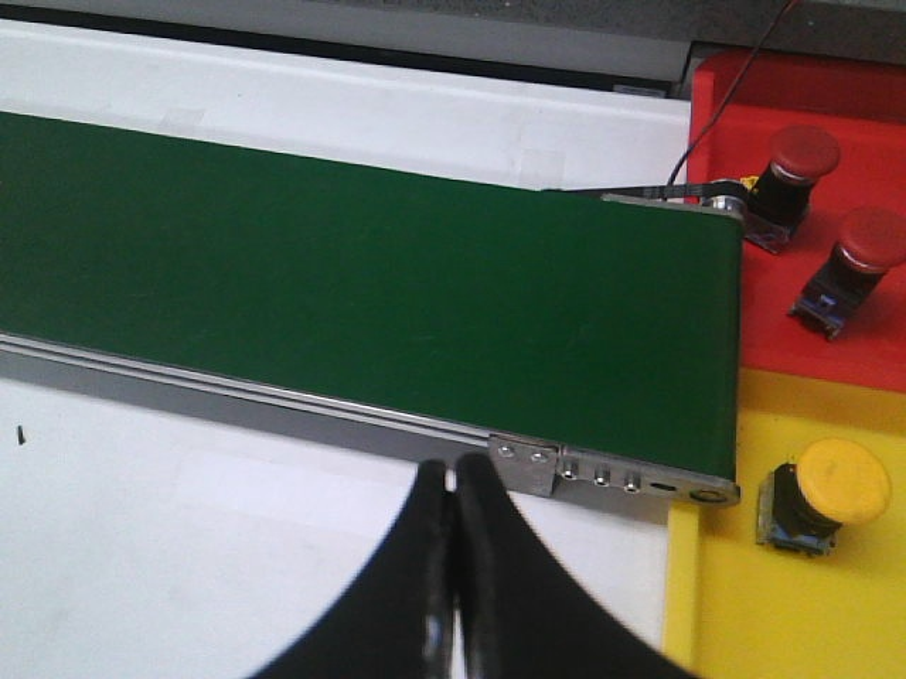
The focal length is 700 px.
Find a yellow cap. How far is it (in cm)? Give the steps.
Position in the image: (844, 481)
Edges: (816, 509), (871, 454)
Apparent size = √((871 − 816)² + (509 − 454)²) = 78 px
Physical size ≈ 3.5 cm
Distance = focal length × physical size / apparent size = 700 × 3.5 / 78 = 31.4 cm
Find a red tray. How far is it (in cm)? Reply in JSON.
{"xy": [854, 99], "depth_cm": 48.9}
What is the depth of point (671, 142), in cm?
50.3
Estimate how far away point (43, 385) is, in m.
0.43
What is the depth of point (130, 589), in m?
0.36
